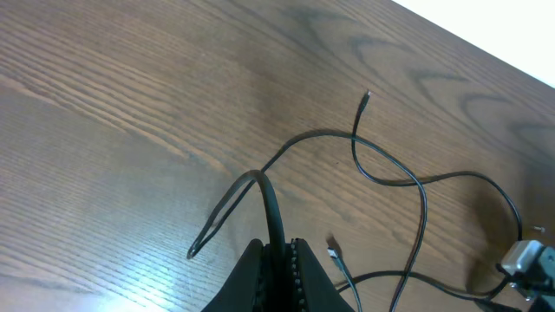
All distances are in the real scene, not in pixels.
How far is point (x=362, y=75) from point (x=486, y=33)? Tell me briefly.

About 21.8 centimeters, straight-line.

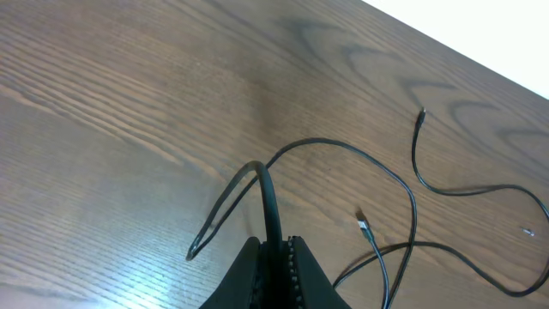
How far is point (x=521, y=125) from point (x=151, y=28)? Tell me briefly.

About 62.3 centimeters, straight-line.

